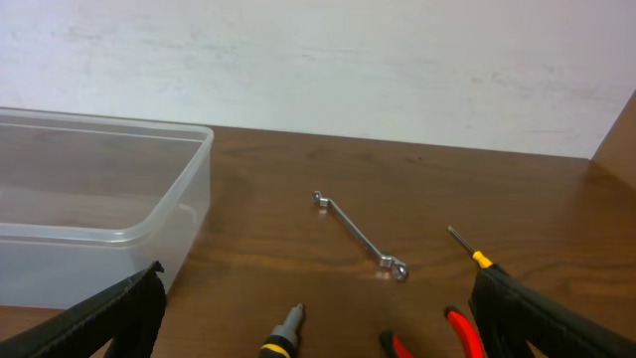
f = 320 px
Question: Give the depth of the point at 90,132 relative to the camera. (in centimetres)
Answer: 34.5 centimetres

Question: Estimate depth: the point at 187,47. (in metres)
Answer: 0.540 metres

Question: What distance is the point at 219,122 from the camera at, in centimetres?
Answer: 61.4 centimetres

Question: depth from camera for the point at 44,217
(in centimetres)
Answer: 35.5 centimetres

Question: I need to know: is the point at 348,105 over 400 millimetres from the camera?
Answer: yes

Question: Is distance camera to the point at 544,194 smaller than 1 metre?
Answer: yes

